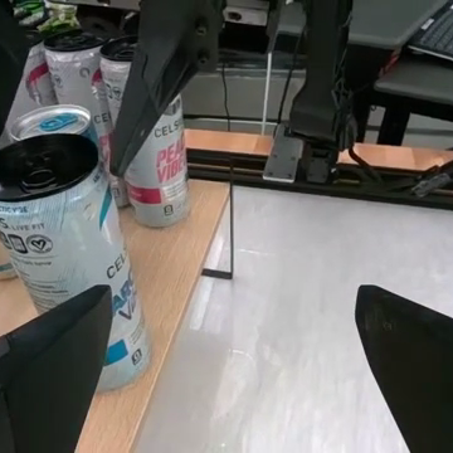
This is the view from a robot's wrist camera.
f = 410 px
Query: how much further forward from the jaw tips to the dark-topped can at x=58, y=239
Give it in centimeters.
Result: 6.6 centimeters
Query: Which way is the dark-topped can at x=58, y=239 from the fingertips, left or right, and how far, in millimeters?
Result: left 68 millimeters
